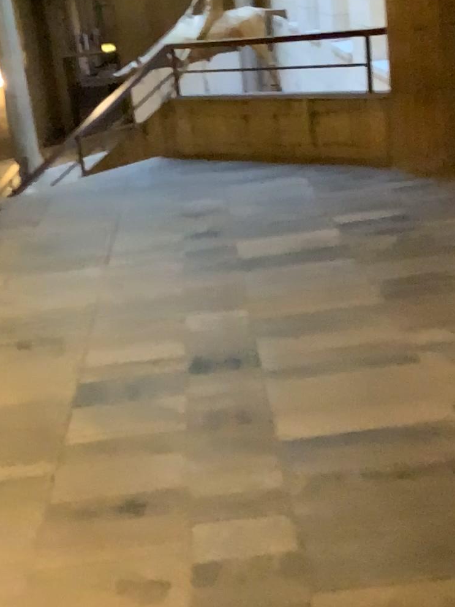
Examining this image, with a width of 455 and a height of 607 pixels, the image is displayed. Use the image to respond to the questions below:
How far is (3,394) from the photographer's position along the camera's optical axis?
400 centimetres

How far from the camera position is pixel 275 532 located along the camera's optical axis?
277 cm

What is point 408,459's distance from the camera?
121 inches

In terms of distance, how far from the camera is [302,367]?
12.7 feet

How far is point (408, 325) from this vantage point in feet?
13.6

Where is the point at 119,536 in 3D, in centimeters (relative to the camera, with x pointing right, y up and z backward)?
(-32, -68, -285)

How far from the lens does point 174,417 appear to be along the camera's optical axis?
358 centimetres

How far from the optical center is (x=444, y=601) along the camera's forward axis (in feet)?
7.81

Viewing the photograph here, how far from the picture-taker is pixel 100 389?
154 inches

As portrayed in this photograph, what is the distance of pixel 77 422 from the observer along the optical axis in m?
3.65
